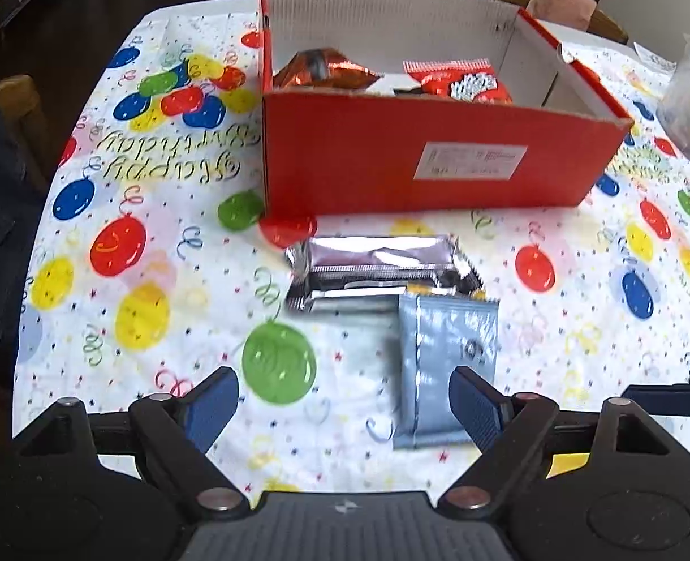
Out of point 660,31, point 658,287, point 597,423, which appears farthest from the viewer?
point 660,31

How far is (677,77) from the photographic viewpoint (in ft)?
1.43

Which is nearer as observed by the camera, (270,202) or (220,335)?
(220,335)

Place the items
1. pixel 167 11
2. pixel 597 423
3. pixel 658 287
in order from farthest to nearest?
1. pixel 167 11
2. pixel 658 287
3. pixel 597 423

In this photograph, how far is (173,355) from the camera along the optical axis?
0.24 meters

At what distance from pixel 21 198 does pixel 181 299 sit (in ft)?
1.18

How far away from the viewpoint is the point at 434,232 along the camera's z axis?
0.31 m

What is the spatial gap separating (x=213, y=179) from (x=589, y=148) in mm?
295

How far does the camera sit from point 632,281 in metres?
0.31

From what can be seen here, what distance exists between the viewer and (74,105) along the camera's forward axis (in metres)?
1.46

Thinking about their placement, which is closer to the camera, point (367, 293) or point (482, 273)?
point (367, 293)

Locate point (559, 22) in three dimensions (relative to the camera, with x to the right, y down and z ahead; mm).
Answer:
(514, -615, 780)

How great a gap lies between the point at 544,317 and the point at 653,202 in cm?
24.7

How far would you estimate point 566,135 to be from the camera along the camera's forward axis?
0.26 meters

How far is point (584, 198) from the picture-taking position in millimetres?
356

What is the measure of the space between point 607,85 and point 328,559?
0.71 meters

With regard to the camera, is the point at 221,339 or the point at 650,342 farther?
the point at 650,342

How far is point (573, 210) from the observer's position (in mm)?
345

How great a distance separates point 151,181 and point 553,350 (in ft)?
1.08

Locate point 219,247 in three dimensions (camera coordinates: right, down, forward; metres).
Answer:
(-0.087, -0.022, 0.284)

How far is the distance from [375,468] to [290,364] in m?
0.08

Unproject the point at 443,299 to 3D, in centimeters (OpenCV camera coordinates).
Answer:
(5.7, 1.1, 23.9)

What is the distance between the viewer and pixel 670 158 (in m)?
0.43
